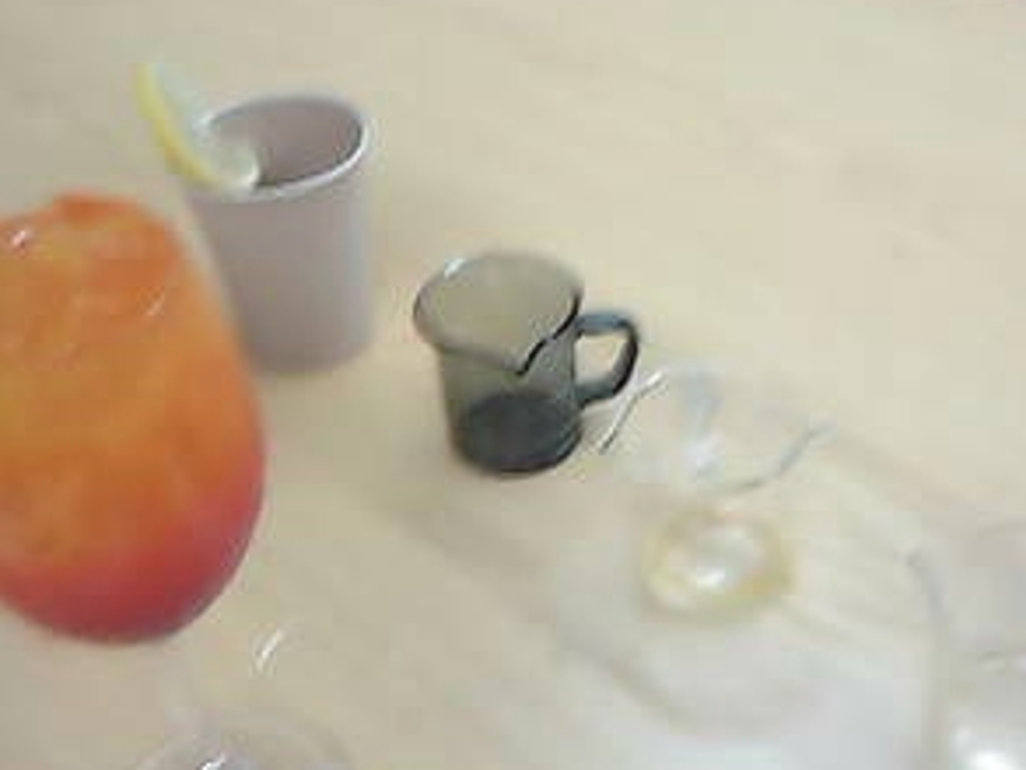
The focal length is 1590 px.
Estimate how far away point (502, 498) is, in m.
0.565
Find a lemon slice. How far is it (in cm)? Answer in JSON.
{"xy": [225, 162], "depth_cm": 60.6}
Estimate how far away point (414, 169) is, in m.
0.747
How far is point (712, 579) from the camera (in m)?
0.523
